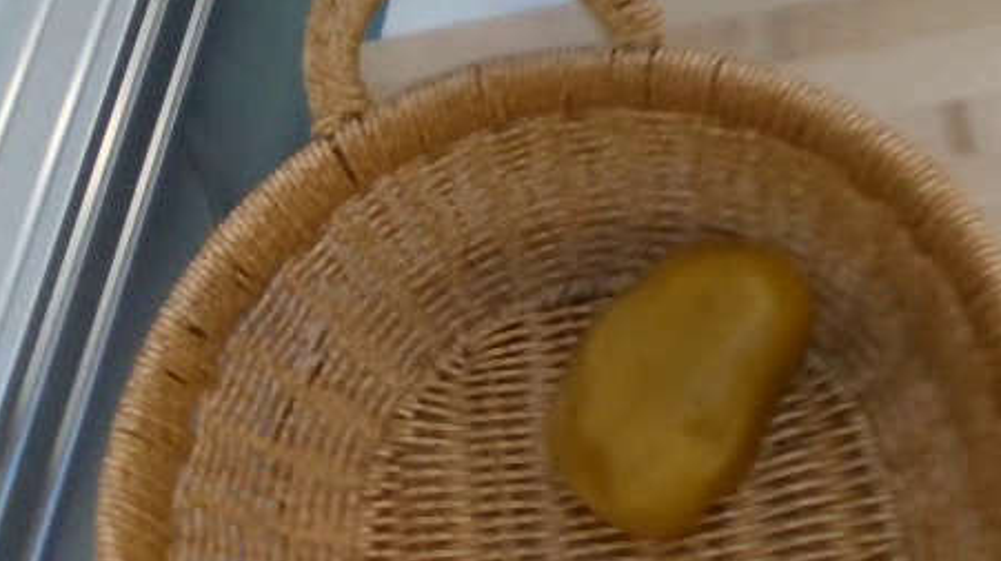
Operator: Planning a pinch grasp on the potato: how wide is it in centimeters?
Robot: 5.8 cm.
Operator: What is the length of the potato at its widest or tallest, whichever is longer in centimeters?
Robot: 9.0 cm.
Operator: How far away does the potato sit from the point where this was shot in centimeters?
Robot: 37.0 cm.
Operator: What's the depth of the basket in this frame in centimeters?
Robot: 40.6 cm.
